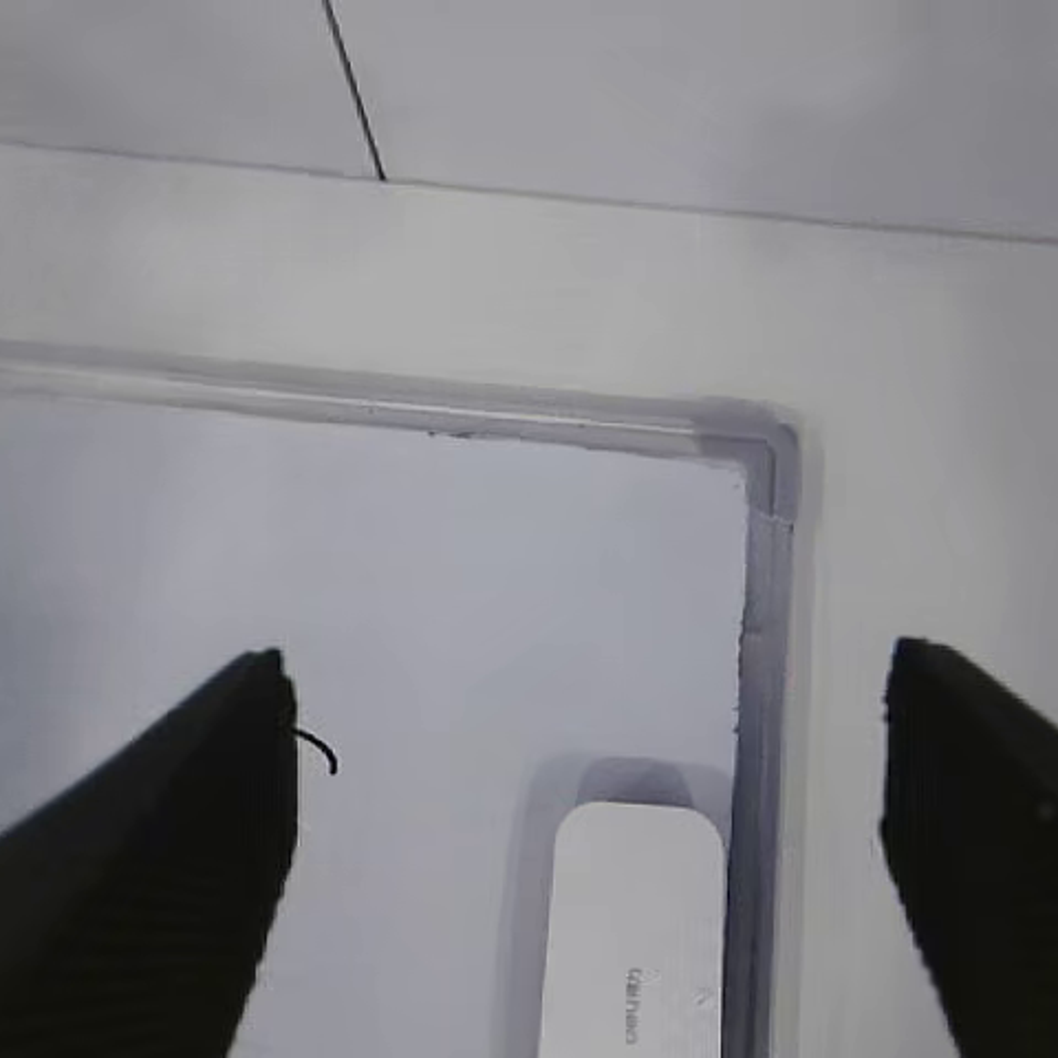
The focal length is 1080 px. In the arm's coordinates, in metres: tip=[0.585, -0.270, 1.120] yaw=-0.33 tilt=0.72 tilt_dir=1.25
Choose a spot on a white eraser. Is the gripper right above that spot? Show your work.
White eraser: pixel (631, 986)
Spot straight below the gripper: (581, 787)
Error right in the image: about 0.017 m
Error up in the image: about -0.069 m
Image right, in the arm's axes = (cos(yaw), sin(yaw)) = (cos(-0.33), sin(-0.33)) = (0.946, -0.324)
Image up, in the arm's axes = (-sin(yaw), cos(yaw)) = (0.324, 0.946)
Move = error right * image right + error up * image up = 0.017 * (0.946, -0.324) + (-0.069) * (0.324, 0.946) = (-0.006, -0.071) m
New position = tip + move = (0.585, -0.270) + (-0.006, -0.071) = (0.579, -0.341) m
Length of the move = sqrt((-0.006)^2 + (-0.071)^2) = 0.071 m
Lined up (within 0.02 m)? 0.071 >= 0.02, so no
